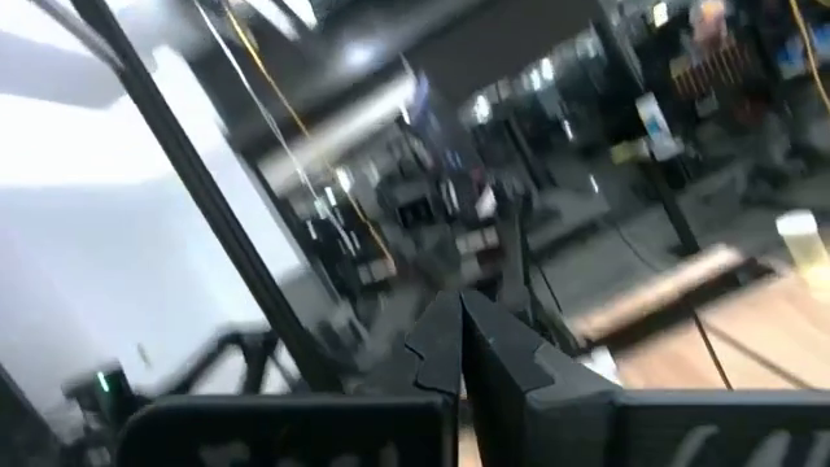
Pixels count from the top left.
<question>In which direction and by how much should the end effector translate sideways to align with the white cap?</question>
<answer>32.9 cm to the right</answer>
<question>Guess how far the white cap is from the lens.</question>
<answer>roughly 38.1 cm</answer>
